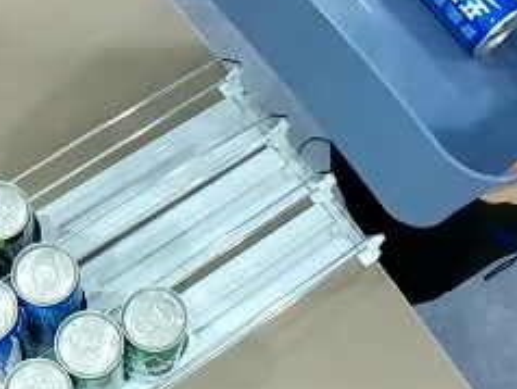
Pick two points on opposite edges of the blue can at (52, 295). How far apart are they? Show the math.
True span ≈ 4.6 cm
Opposite edges: (21, 303), (80, 289)
Apparent span = √((80 − 21)² + (303 − 289)²) = 61 px
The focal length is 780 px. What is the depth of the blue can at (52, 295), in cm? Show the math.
Depth = focal length × true span ÷ apparent span = 780 × 4.6 ÷ 61 = 58.8 cm
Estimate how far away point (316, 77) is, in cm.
49.3
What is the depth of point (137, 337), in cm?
57.8
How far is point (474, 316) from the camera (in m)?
1.74
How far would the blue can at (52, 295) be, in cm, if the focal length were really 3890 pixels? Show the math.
Depth = focal length × true span ÷ apparent span = 3890 × 4.6 ÷ 61 = 293.3 cm
